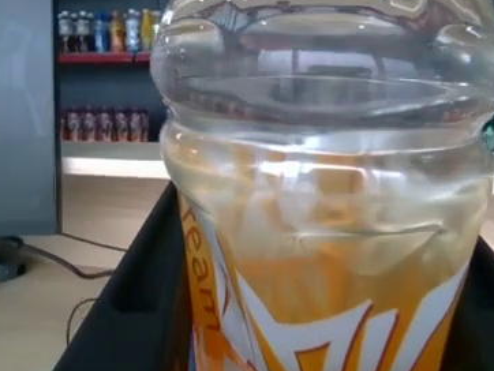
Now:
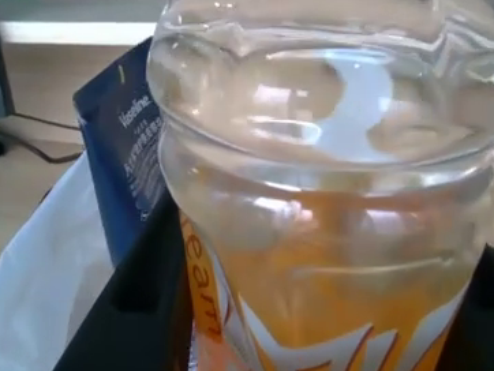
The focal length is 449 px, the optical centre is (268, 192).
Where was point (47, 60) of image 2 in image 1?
[87, 191]
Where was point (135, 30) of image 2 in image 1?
hidden
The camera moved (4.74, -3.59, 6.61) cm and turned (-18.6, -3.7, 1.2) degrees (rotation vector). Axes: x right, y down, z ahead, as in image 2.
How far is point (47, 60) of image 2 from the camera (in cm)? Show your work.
In image 1: (87, 191)
Lens distortion: small
With the camera's turn undone = (87, 191) rotated by (18.6, 3.7, -1.2) degrees = (110, 45)
Shift in x = 110 - 47 = 63 px
Pixels from centre = 110 - 268 = -158 px
Depth = (focal length · move right - pixels from centre · move ahead) / shift = (449 · 4.74 - (-158) · 6.61) / 63 = (2128.26 - (-1044.38)) / 63 = 3172.64 / 63 = 50.4 cm
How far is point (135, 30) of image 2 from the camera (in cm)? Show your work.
In image 1: hidden, so can't triangulate
Depth by eye ≈ 34.5 cm
